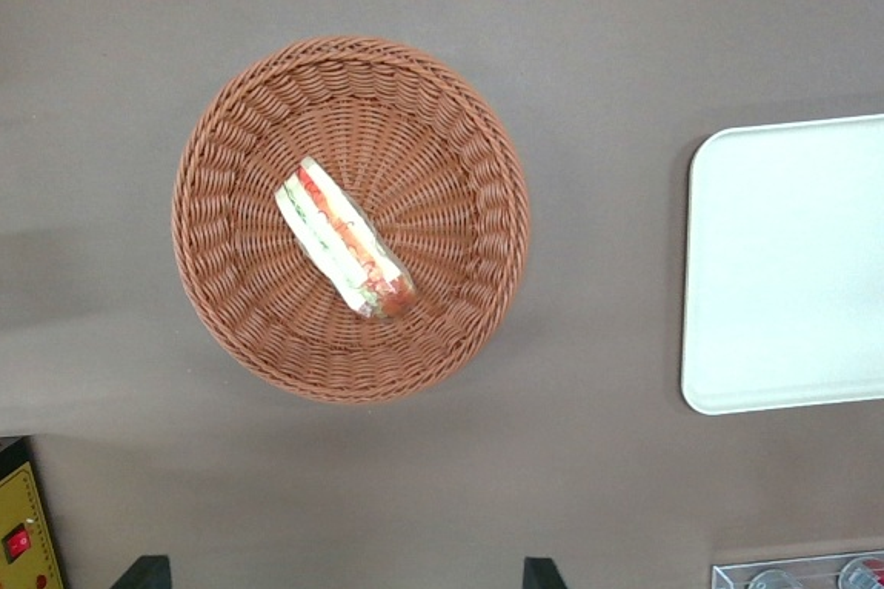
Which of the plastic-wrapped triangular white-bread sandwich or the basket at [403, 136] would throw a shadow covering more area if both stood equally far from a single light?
The basket
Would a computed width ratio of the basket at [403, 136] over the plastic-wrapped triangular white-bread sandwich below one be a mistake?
Yes
